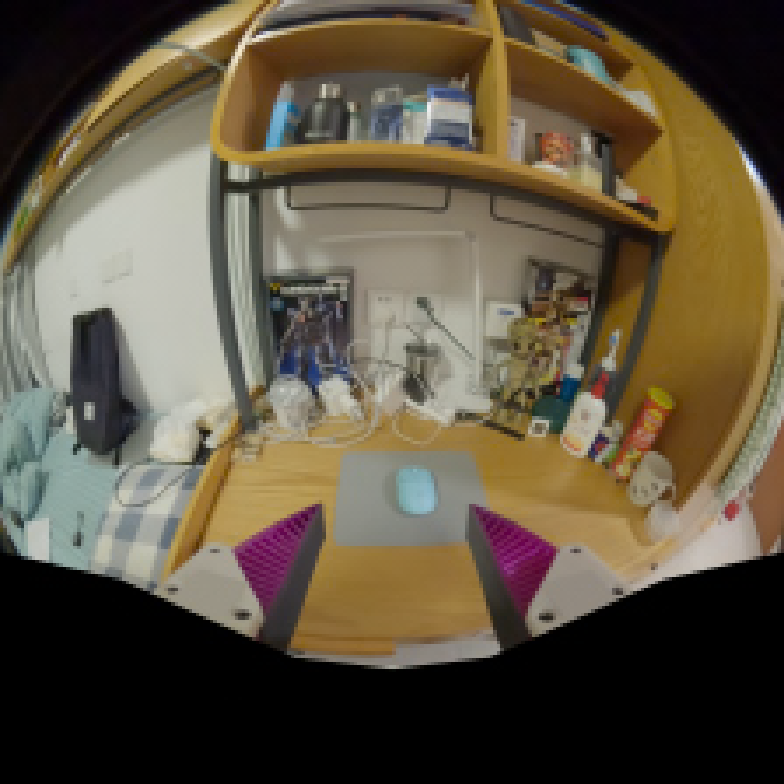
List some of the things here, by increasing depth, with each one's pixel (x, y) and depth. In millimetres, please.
1. gray mouse pad: [365, 512], 485 mm
2. red chip canister: [635, 446], 487 mm
3. light blue computer mouse: [414, 488], 492 mm
4. white spray bottle: [589, 411], 541 mm
5. black robot model box: [309, 313], 643 mm
6. gold robot figure: [526, 362], 679 mm
7. white power strip: [432, 411], 682 mm

